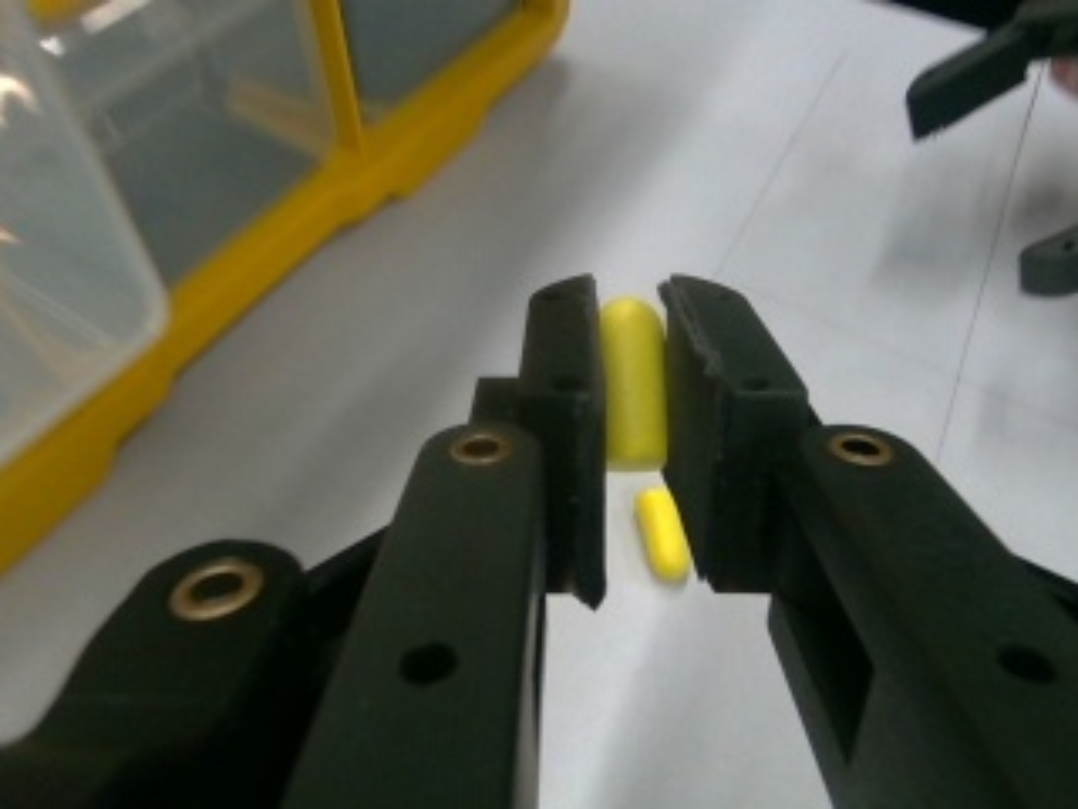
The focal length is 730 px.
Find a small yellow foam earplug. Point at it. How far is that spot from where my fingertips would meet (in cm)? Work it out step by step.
Where the fingertips would meet: pixel (611, 373), depth: about 10.8 cm
Small yellow foam earplug: pixel (631, 328), depth: about 10.2 cm
Ahead = object depth - fingertip depth = 10.2 - 10.8 = -0.6 cm
Right of the fingertips: about 0.2 cm
Down from the fingertips: about -0.6 cm
Total distance = sqrt(ahead^2 + right^2 + down^2) = sqrt((-0.6)^2 + 0.2^2 + (-0.6)^2) = 0.9 cm
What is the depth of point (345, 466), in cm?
21.5
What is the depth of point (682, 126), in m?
0.325
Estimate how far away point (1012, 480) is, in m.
0.234
